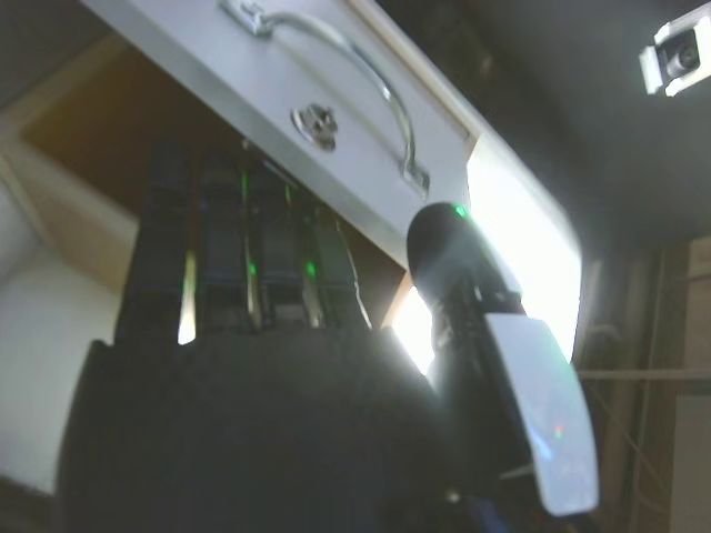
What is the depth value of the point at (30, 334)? 11.8 inches
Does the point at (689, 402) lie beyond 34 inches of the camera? Yes
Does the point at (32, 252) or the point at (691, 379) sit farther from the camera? The point at (691, 379)
